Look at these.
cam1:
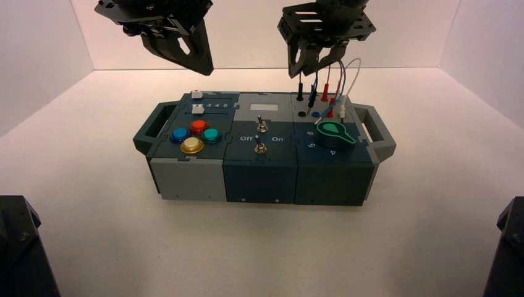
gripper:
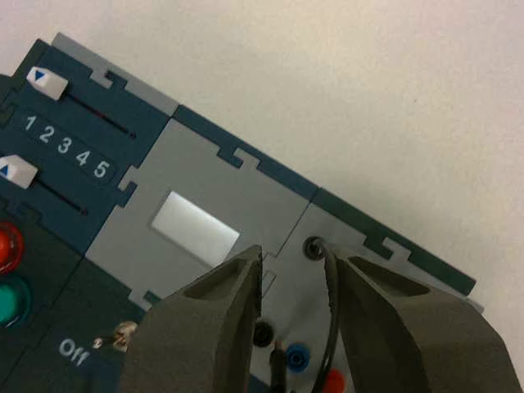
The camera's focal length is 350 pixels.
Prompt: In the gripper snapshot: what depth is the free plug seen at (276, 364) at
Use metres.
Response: 0.187 meters

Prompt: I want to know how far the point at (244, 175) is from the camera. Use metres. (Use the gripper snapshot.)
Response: 0.204 meters

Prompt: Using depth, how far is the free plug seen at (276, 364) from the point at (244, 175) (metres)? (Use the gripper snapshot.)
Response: 0.106 meters

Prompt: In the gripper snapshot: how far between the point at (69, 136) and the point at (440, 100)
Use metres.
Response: 0.275 meters

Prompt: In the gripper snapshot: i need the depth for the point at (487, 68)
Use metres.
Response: 0.276 meters

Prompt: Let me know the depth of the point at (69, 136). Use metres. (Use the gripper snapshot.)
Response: 0.221 meters

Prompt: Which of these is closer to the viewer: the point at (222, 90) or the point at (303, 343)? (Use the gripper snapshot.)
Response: the point at (303, 343)

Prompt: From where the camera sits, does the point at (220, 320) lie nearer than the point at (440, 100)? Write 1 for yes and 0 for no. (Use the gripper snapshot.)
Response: 1

